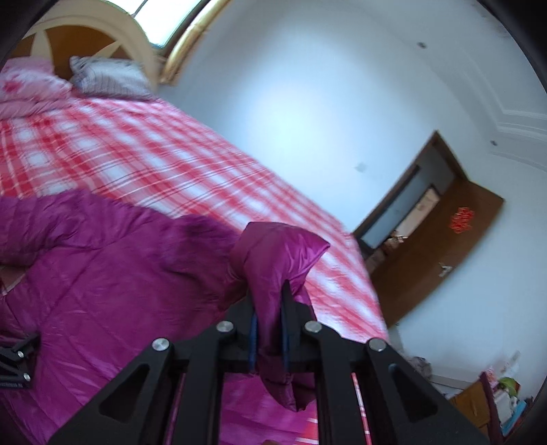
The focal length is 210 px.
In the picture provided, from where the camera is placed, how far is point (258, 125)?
190.7cm

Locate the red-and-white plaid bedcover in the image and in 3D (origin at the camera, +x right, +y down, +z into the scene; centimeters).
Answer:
(177,164), at (-26.1, -20.1, 55.1)

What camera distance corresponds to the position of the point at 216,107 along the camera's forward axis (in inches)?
73.49

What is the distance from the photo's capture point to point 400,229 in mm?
3623

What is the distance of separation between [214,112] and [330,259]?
1.97 metres

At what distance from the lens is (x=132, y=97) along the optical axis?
0.81 m

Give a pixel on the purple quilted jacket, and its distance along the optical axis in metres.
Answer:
[113, 270], 0.202 metres

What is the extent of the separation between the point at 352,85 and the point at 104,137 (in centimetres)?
215.1

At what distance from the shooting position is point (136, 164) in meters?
0.43

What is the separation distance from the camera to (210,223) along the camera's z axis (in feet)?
1.15

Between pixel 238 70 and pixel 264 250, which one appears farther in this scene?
pixel 238 70

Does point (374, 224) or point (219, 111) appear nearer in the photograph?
point (219, 111)

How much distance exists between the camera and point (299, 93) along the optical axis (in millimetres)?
1720

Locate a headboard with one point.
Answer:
[89,31]

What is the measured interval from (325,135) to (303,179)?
52.3 cm

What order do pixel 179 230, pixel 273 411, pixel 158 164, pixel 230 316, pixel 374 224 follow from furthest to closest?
pixel 374 224 → pixel 158 164 → pixel 179 230 → pixel 273 411 → pixel 230 316

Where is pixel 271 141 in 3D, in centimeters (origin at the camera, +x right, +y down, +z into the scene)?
(4.8, -91.9, 196.2)

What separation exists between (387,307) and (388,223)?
2209mm

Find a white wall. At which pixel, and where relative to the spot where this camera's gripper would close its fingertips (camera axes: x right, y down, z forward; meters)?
[307,102], offset (0.404, -1.326, 1.623)

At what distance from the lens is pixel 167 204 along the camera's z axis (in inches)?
15.76

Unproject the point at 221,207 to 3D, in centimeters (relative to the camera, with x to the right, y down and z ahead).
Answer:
(-11.5, -6.7, 52.2)
